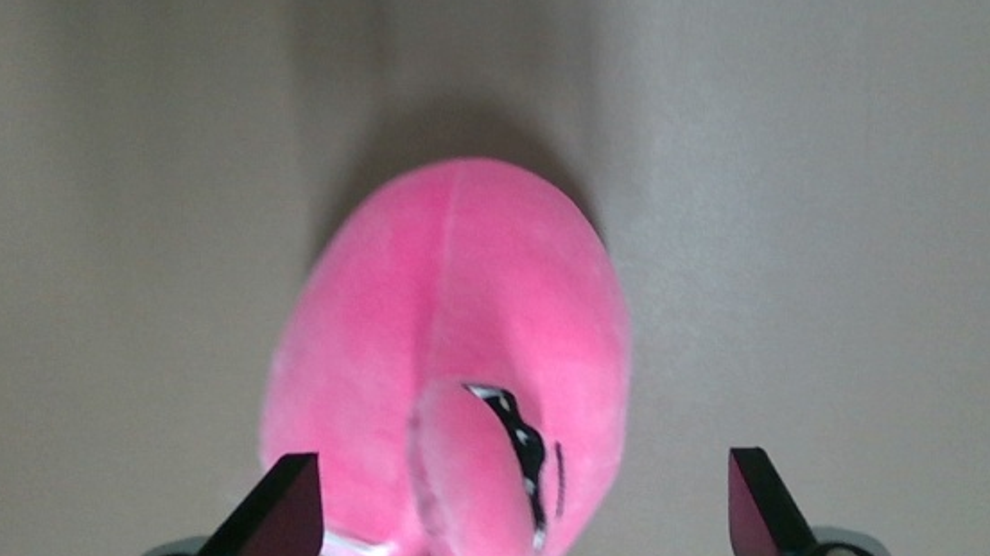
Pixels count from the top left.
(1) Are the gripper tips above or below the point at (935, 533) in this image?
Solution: above
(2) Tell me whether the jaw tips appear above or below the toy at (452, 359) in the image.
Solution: below
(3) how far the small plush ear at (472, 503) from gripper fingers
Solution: ~2.9 cm
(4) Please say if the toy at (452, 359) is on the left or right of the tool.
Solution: left
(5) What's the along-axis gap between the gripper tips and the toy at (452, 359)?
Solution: ~6.2 cm
